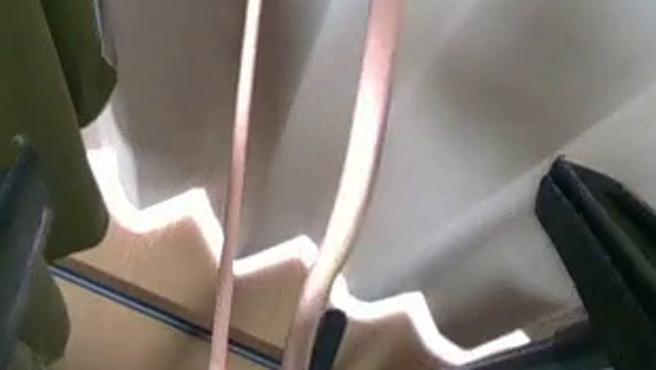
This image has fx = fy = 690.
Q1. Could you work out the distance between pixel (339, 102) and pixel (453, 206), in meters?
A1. 0.209 meters

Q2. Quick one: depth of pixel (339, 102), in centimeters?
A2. 71.3 centimeters

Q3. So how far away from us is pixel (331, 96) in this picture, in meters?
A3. 0.707 meters

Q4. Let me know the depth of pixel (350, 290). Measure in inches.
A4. 42.8 inches

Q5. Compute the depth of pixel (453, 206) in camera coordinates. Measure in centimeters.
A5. 83.1 centimeters

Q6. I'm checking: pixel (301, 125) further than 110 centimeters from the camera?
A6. No

